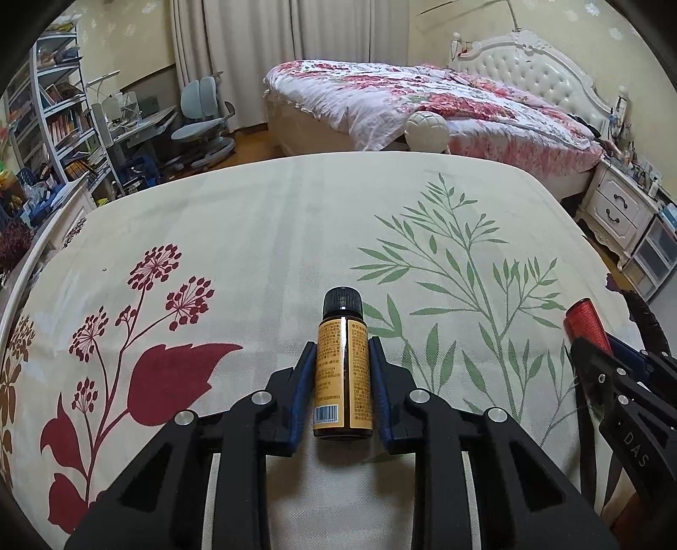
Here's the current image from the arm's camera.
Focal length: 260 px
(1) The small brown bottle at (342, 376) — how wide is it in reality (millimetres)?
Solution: Something like 21 millimetres.
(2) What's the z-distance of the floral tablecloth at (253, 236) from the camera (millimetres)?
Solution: 191 millimetres or so.
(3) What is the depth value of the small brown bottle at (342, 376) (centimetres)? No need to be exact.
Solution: 9 centimetres or so.
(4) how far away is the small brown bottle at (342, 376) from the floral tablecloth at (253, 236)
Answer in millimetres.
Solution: Roughly 139 millimetres in a straight line.
